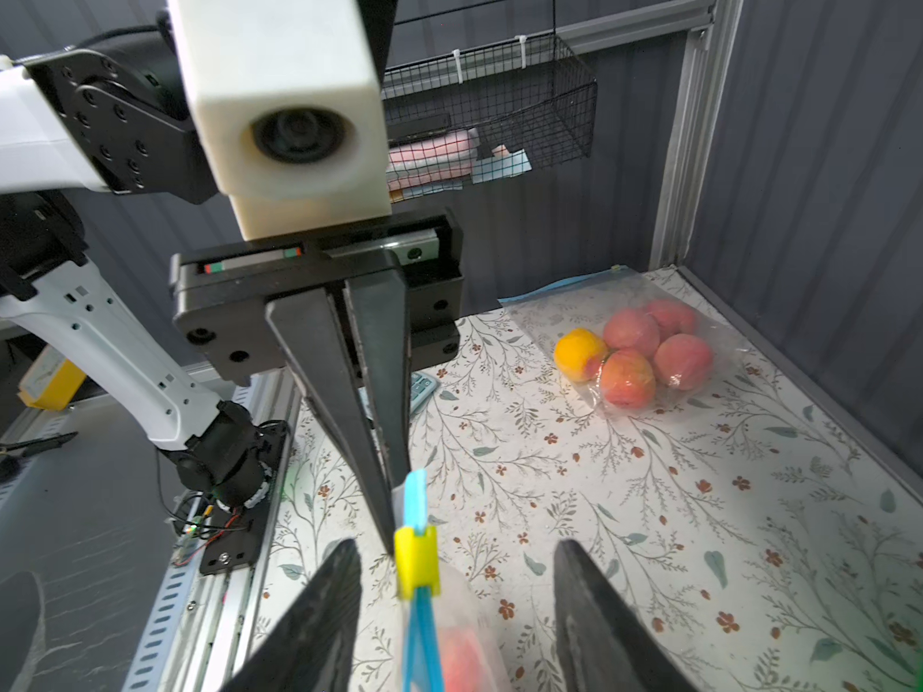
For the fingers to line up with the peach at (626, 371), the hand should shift 205 mm to the right.
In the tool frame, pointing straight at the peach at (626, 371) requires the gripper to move down.
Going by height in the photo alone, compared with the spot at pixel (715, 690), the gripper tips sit higher.
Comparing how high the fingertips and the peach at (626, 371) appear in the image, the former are lower.
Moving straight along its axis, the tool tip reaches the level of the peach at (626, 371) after 361 mm.
